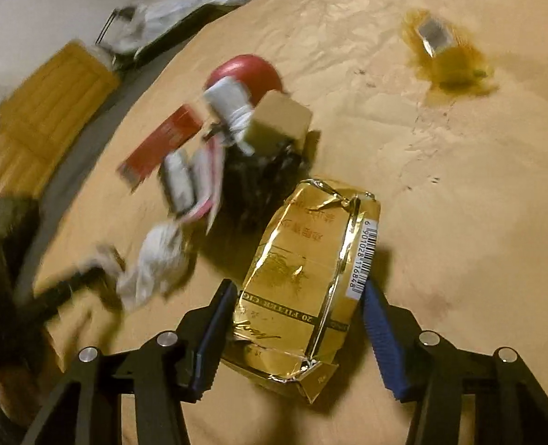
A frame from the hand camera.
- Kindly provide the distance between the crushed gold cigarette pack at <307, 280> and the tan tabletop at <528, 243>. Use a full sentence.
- The vector from the crushed gold cigarette pack at <307, 280> to the tan tabletop at <528, 243> has a length of 0.114 meters.
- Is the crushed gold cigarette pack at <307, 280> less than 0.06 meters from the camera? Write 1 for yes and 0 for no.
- 0
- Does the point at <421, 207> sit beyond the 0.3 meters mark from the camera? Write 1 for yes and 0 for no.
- 0
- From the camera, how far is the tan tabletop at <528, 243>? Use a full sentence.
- Seen from the camera, the tan tabletop at <528, 243> lies at a depth of 0.097 meters.
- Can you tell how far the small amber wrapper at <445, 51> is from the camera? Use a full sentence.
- In camera coordinates, the small amber wrapper at <445, 51> has a depth of 0.149 meters.
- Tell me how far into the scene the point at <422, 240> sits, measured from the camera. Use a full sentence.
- The point at <422, 240> appears at a camera distance of 0.134 meters.
